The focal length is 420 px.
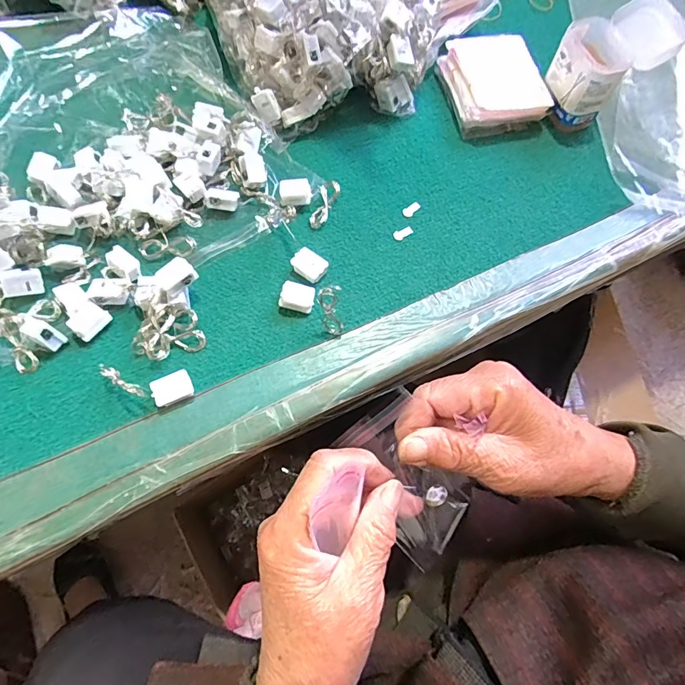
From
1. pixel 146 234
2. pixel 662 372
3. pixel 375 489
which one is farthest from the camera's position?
pixel 662 372

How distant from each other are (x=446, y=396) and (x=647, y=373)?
980 mm

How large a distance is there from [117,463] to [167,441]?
0.119 ft

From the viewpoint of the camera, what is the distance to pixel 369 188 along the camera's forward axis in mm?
400

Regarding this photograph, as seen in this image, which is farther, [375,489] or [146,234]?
[146,234]

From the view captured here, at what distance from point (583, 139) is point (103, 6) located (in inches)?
20.74

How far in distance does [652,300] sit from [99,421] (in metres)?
1.227

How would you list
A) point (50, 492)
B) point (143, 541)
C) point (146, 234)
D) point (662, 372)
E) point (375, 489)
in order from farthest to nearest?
1. point (662, 372)
2. point (143, 541)
3. point (146, 234)
4. point (50, 492)
5. point (375, 489)

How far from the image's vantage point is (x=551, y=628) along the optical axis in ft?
0.713

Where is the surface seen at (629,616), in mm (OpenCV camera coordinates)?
(134, 128, 197)

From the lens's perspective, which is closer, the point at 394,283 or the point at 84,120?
the point at 394,283

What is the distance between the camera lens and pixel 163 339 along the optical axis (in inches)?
12.87

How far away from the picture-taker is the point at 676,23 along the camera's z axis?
371mm

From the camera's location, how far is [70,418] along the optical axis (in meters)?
0.315

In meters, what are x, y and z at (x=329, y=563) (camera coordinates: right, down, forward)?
(-0.006, 0.106, 0.204)

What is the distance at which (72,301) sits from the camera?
0.332 m

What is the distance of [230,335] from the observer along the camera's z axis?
34.2 centimetres

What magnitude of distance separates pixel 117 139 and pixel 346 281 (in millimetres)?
254

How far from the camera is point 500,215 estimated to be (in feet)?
1.287

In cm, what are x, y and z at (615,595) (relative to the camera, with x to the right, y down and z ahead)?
(13.8, 12.8, 21.4)

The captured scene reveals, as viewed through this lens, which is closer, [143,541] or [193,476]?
[193,476]

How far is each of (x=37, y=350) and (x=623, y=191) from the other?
518mm

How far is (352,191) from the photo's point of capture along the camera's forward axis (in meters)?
0.398
